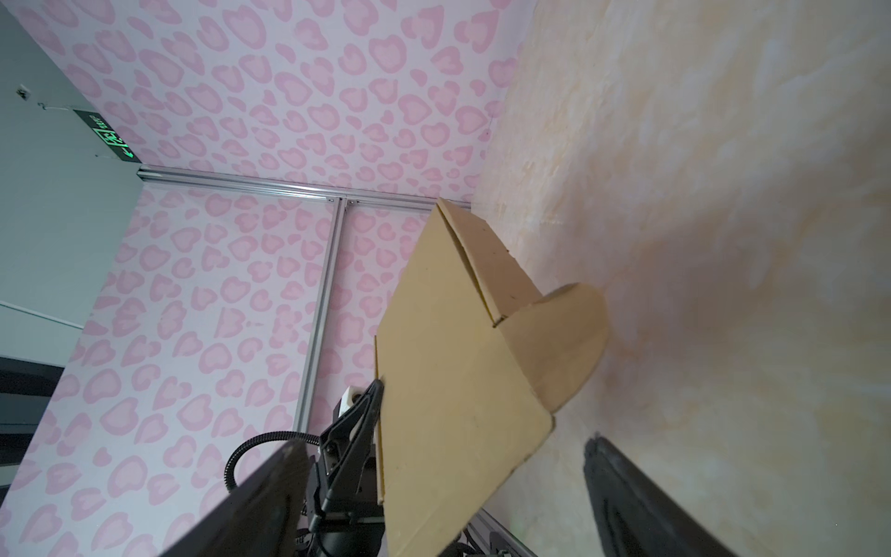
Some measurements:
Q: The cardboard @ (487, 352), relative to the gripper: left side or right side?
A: right
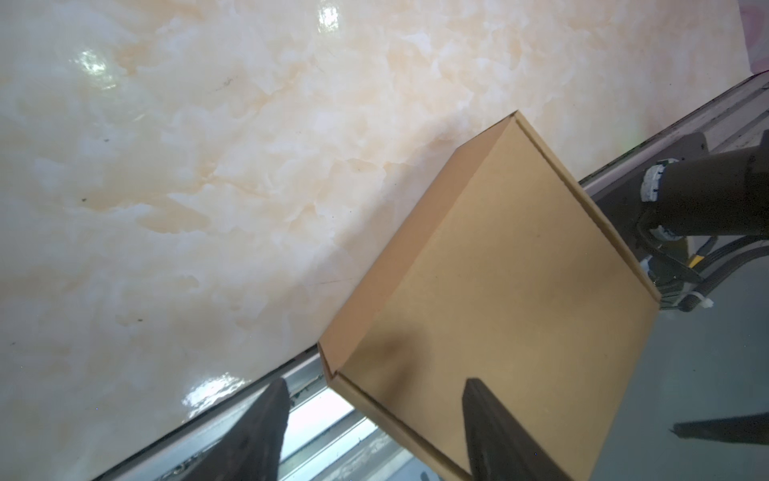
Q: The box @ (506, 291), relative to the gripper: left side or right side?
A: right
